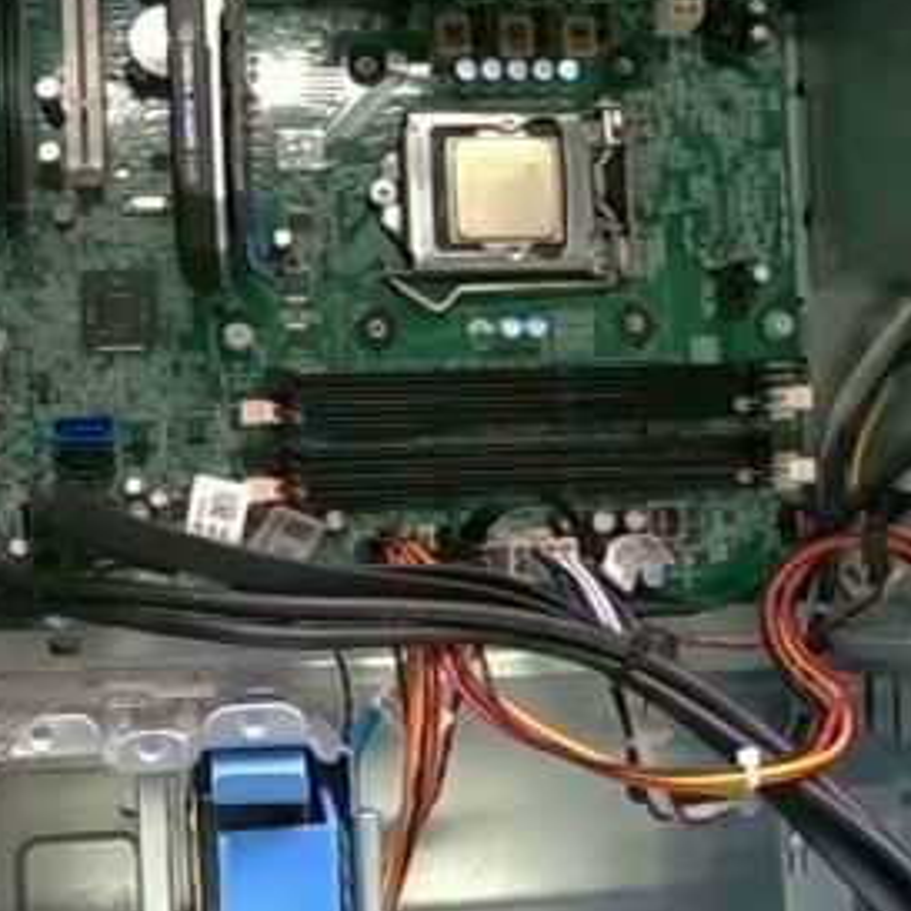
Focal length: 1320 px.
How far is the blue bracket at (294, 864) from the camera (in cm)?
23.1
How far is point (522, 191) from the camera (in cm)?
37.0
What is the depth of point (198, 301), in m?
0.364
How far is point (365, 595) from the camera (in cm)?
30.2
